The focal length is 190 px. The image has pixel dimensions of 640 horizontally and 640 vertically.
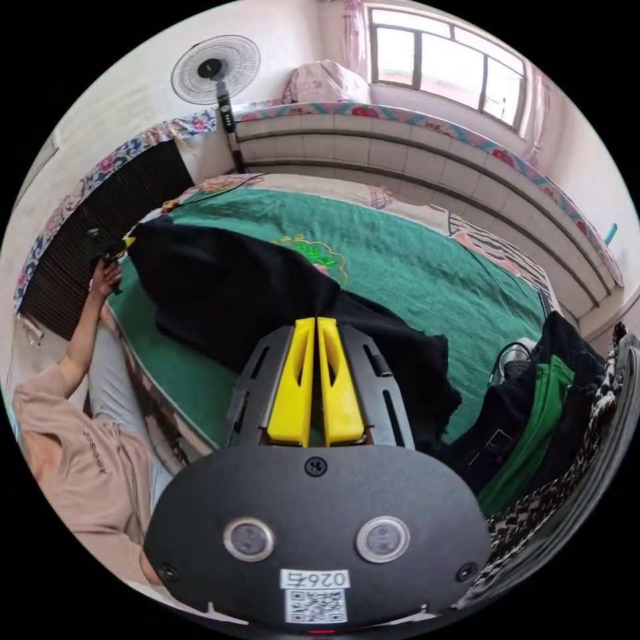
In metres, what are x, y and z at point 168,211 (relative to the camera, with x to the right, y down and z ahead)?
(-1.980, -1.514, 1.675)

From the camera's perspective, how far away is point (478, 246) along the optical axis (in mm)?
1135

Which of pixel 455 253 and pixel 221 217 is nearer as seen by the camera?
pixel 455 253

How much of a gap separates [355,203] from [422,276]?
89.1 cm

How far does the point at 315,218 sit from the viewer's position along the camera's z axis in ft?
4.14

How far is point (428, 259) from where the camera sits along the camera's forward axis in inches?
41.02

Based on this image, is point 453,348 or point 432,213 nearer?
point 453,348

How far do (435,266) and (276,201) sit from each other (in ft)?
4.48

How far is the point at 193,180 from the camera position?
6.773ft

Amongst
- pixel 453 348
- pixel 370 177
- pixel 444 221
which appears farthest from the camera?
pixel 370 177

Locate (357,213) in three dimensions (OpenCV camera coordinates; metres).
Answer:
(0.281, -0.855, 1.248)

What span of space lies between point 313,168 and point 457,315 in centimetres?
316.2

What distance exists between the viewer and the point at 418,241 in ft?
3.62

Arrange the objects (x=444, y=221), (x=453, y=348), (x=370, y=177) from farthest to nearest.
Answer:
(x=370, y=177) > (x=444, y=221) > (x=453, y=348)

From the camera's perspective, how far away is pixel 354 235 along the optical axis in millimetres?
1163

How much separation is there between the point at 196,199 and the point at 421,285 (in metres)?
2.57

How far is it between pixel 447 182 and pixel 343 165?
160.5 centimetres

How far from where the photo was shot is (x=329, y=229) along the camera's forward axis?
1208 mm

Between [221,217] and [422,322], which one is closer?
[422,322]

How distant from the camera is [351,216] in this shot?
4.068 feet

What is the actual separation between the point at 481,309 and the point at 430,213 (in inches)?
39.68

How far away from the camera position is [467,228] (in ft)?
4.08

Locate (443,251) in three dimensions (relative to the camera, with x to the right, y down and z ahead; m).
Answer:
(0.835, -0.515, 1.058)
